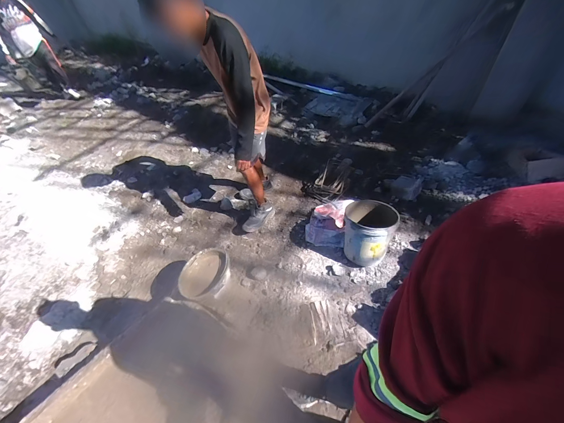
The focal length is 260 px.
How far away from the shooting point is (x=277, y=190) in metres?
2.412

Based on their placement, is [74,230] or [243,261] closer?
[243,261]

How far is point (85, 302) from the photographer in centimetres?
171.5

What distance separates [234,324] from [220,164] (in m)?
1.771

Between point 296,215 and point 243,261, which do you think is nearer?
point 243,261

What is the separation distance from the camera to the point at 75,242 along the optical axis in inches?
83.62

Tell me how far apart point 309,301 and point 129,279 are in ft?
4.187

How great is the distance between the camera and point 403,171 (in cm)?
254.9

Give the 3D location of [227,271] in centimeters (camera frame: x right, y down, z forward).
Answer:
(-30.5, 33.5, 142.8)

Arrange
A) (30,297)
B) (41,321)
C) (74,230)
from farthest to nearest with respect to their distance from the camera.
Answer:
(74,230) > (30,297) > (41,321)

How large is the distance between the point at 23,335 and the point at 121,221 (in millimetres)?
965

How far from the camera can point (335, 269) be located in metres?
1.755

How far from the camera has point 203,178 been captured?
2.522m

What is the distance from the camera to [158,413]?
1.166m

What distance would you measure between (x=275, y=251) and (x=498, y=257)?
1737mm

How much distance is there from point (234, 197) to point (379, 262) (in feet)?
4.454

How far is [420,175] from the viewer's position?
2.514m

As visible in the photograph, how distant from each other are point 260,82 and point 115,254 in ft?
5.512

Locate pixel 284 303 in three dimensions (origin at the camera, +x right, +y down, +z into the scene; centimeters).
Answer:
(1.5, 57.3, 159.4)

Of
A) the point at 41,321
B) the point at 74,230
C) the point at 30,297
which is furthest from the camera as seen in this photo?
the point at 74,230

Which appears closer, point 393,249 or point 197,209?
point 393,249

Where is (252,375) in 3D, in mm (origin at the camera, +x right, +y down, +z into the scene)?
(-150, 831, 1299)

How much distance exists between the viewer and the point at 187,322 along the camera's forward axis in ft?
4.593
